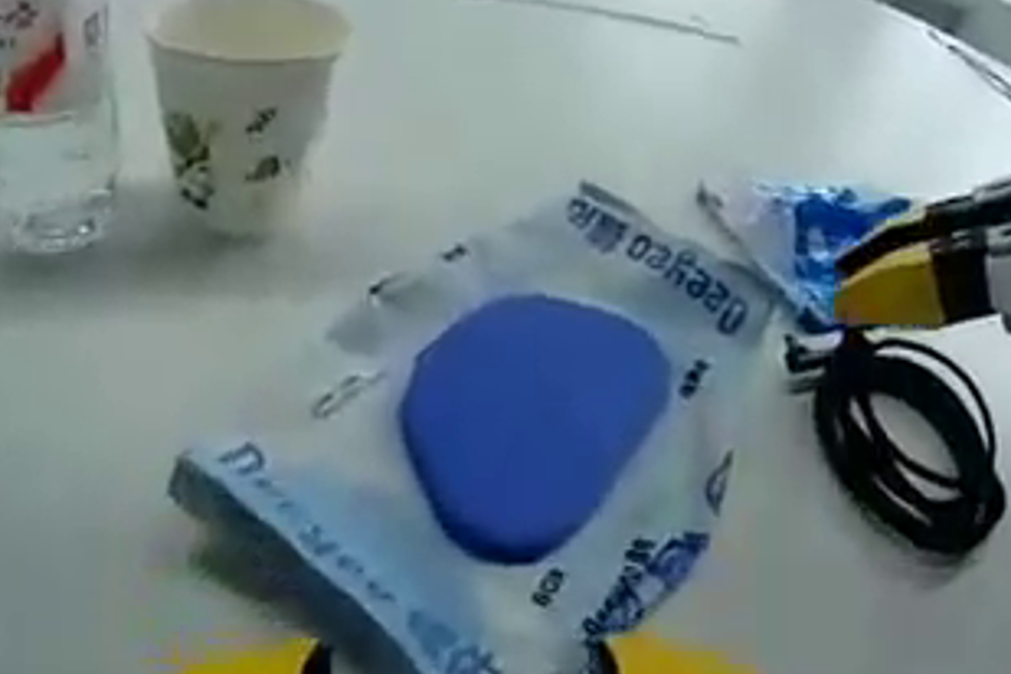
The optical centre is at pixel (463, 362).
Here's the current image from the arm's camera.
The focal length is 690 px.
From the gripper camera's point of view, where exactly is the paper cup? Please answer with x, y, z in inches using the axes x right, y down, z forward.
(-3.0, -4.6, 9.2)
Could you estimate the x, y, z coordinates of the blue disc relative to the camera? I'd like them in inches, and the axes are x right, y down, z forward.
(1.0, 0.6, 8.6)
